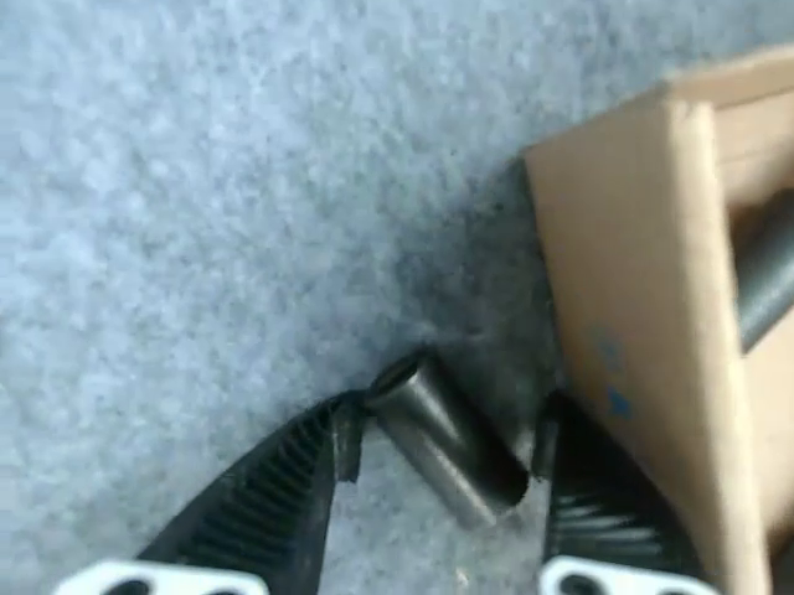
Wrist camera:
1. Is the black sleeve @ (453, 448)'s width under 4 cm?
yes
2. So how far away from us is the cardboard box @ (627, 274) in this picture? No need to be exact.
8 cm
3. Please compute the straight-line distance between the black sleeve @ (453, 448) and the cardboard box @ (627, 274). No need to be exact.
4 cm
4. how far away is the black sleeve @ (453, 448) from the camera in this shot
No need to be exact.
10 cm
5. How far into the scene is the grey desk @ (187, 186), counting from the camera? No need to be exact.
11 cm
